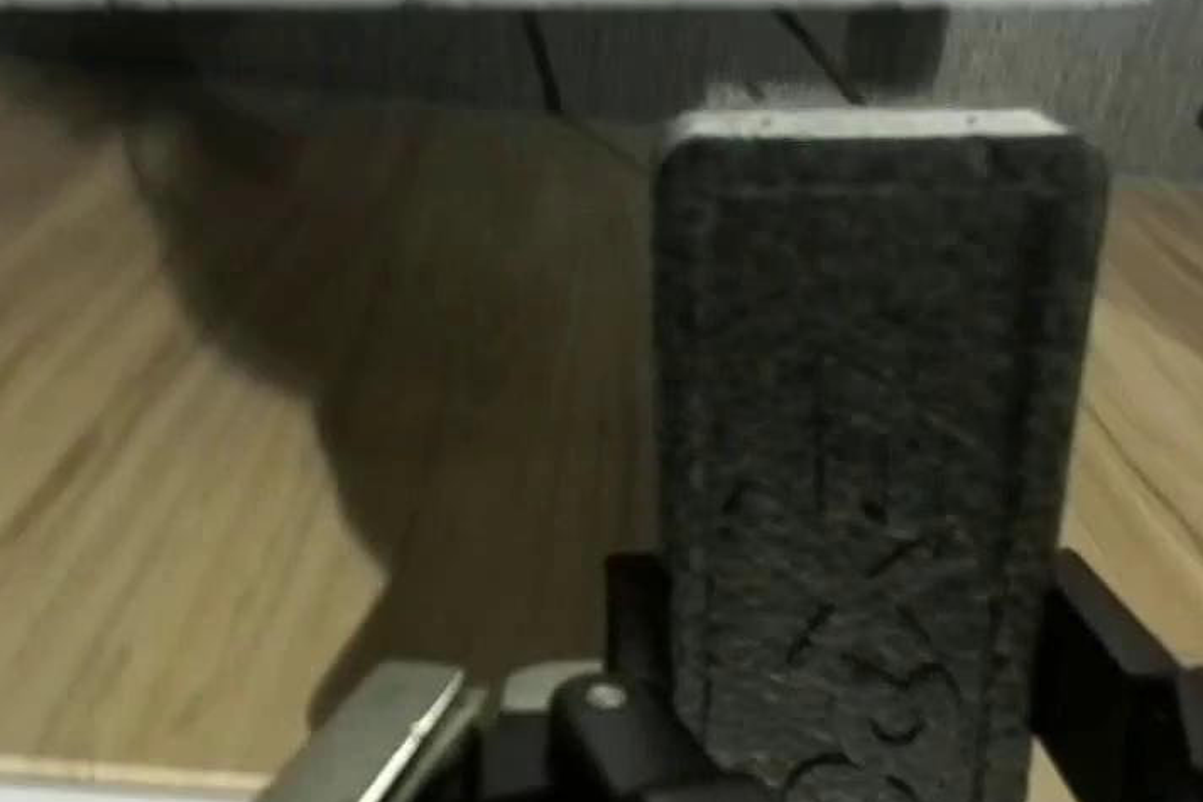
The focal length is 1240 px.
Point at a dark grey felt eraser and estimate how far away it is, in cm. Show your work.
Position in the image: (879, 316)
Edges: (659, 501), (1063, 504)
Apparent size = √((1063 - 659)² + (504 - 501)²) = 404 px
True size ≈ 4.9 cm
Depth = focal length × true size / apparent size = 1240 × 4.9 / 404 = 15.0 cm
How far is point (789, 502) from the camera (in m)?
0.153
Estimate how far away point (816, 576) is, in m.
0.154
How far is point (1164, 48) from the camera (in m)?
1.041
